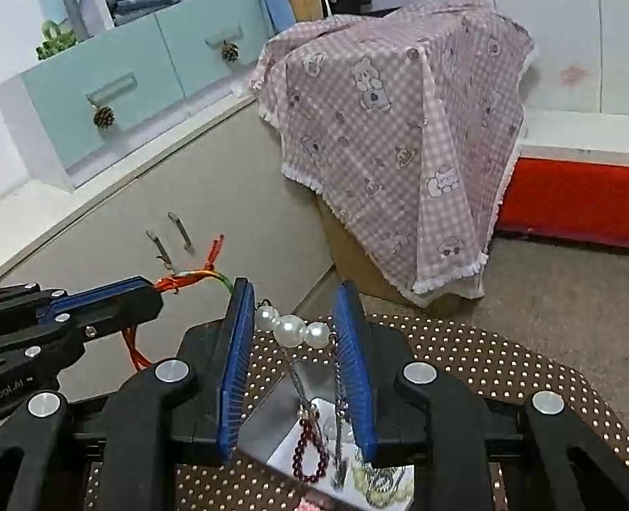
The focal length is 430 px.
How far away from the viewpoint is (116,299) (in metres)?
0.177

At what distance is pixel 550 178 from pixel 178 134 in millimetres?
1086

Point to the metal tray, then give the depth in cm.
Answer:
[273,421], 33.3 cm

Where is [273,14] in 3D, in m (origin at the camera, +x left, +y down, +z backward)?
(0.115, -0.692, -1.088)

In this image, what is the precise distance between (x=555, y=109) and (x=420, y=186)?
2.729 feet

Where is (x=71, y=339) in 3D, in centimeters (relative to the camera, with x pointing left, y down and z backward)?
(9.2, 3.6, -14.3)

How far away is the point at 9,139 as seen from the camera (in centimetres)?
96.1

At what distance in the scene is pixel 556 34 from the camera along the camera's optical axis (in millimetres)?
1145

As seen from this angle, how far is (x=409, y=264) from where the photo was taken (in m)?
1.161

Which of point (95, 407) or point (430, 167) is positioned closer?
point (95, 407)

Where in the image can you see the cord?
(189, 279)

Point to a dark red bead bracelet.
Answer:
(311, 452)

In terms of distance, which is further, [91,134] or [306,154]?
[306,154]

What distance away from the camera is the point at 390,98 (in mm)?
902

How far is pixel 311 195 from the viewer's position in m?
1.308

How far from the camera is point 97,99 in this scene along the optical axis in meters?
0.801

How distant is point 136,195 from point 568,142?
49.07 inches

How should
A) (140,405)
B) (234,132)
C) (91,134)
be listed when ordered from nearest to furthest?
(140,405) < (91,134) < (234,132)

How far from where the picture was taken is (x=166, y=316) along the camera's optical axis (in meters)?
0.967

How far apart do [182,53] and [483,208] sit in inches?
36.06
